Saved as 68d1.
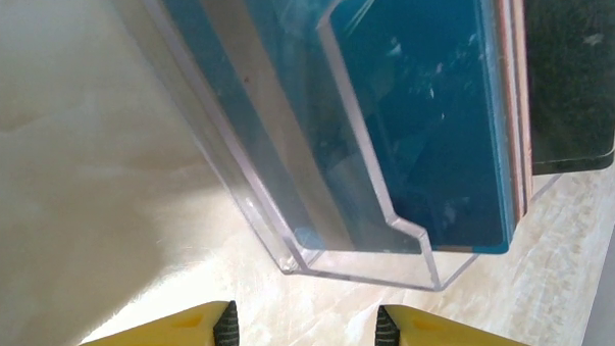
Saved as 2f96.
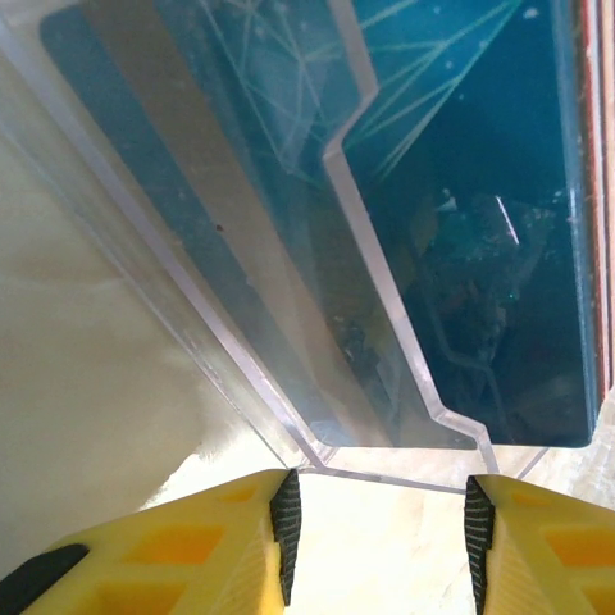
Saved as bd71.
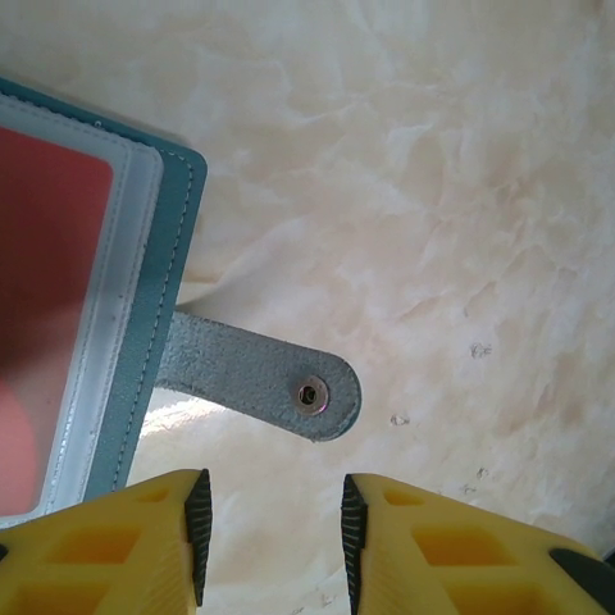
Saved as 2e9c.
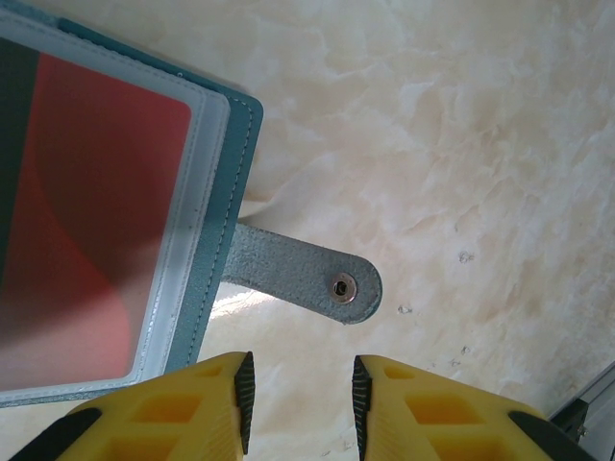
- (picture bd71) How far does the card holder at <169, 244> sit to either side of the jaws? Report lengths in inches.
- To line the gripper up with the card holder at <169, 244>, it needs to move 1.1 in to the left.
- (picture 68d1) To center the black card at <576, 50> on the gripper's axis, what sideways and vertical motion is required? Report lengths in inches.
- Depth aside, aligning with the black card at <576, 50> needs a move of 2.2 in to the right and 2.3 in up.
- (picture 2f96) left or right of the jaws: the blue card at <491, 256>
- The blue card at <491, 256> lies to the gripper's right.
